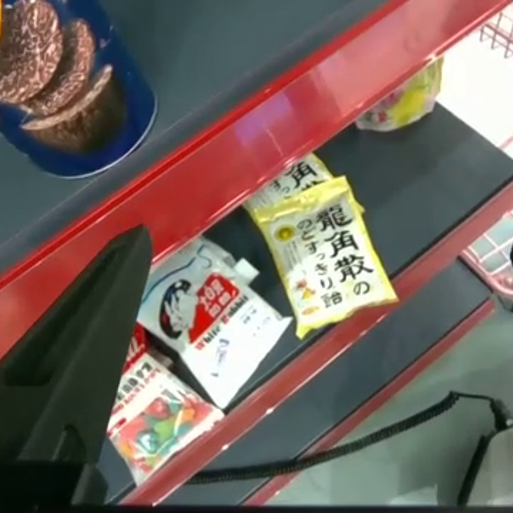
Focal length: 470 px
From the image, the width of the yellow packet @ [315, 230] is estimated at 12.4 cm.
